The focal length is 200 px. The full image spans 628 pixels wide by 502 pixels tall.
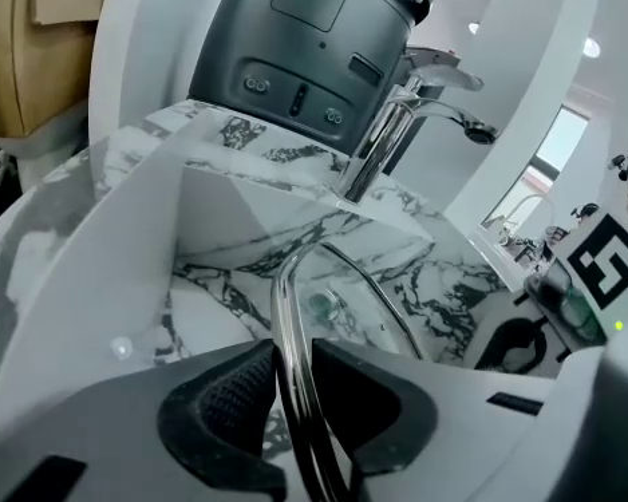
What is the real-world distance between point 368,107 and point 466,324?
2.031ft

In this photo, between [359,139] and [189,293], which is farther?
[359,139]

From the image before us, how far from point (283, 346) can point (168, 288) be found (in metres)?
0.175

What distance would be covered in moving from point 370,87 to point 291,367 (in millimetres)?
698

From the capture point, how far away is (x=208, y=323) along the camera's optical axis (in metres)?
0.191

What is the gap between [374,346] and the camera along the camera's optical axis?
27.2cm

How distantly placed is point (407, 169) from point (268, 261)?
0.543 metres

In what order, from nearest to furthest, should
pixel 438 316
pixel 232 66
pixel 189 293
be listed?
pixel 189 293 < pixel 438 316 < pixel 232 66

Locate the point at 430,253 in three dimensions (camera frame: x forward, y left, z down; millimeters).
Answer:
(356, -217, 6)

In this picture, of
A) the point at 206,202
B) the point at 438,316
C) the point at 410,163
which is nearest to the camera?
the point at 206,202

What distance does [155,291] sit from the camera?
0.447 feet

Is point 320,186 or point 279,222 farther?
point 320,186

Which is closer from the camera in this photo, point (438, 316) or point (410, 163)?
point (438, 316)

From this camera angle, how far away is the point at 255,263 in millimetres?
260

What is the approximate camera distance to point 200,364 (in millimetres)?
66

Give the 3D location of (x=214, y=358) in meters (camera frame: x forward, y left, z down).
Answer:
(0.074, 0.041, 0.046)

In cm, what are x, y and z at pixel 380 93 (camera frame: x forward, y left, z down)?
(52.1, -22.0, -48.6)

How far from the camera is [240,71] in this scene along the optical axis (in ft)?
1.224

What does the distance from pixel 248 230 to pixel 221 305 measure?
93mm

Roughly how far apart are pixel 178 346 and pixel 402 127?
1.090ft

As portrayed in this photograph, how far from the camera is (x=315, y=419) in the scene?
0.262 ft

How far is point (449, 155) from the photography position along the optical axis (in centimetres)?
45.9

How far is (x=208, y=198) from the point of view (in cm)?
17.7
